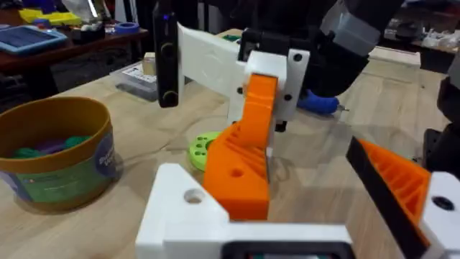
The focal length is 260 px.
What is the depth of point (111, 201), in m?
0.346
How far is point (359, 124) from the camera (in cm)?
52.5
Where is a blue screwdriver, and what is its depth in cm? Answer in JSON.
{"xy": [315, 103], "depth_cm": 53.6}
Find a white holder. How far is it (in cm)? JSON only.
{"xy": [182, 208], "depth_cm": 7.7}
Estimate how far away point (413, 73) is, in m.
0.749
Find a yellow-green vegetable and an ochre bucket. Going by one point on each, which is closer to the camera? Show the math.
Yellow-green vegetable: pixel (200, 147), depth ≈ 41.3 cm
Ochre bucket: pixel (58, 155), depth ≈ 27.8 cm
Compare the depths: 27.8 < 41.3
Closer: ochre bucket
